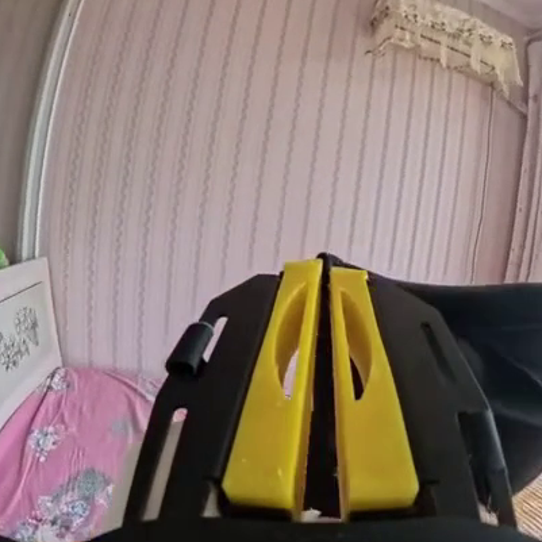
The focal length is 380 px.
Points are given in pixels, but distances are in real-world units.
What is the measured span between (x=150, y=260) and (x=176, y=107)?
30.68 inches

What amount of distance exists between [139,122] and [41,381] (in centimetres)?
133.8

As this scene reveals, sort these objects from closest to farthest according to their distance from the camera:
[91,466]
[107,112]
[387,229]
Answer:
[91,466] → [107,112] → [387,229]

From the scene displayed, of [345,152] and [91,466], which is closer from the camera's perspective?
[91,466]

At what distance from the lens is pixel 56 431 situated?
133.8 cm

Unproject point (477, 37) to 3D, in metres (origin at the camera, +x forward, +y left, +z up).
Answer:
(1.943, -1.299, 1.542)

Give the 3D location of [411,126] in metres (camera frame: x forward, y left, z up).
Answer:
(2.089, -0.833, 0.881)

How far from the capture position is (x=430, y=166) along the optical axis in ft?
7.053

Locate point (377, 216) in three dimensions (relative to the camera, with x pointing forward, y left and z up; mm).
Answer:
(2128, -615, 315)

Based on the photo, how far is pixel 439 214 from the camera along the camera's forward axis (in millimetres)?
2213

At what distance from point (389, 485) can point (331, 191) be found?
2.068 meters

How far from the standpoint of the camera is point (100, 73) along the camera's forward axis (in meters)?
1.694

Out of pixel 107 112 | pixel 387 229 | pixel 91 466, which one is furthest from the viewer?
pixel 387 229

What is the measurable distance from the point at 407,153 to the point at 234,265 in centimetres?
121.5

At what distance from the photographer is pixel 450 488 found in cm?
5.7

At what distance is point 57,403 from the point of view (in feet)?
5.037

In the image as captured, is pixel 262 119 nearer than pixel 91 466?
No

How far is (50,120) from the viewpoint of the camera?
1.665 meters

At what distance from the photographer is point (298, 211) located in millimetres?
2027

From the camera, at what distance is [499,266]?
2386 millimetres

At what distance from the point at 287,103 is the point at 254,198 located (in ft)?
1.778

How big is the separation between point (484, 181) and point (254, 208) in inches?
61.90

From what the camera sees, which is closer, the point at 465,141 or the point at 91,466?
the point at 91,466
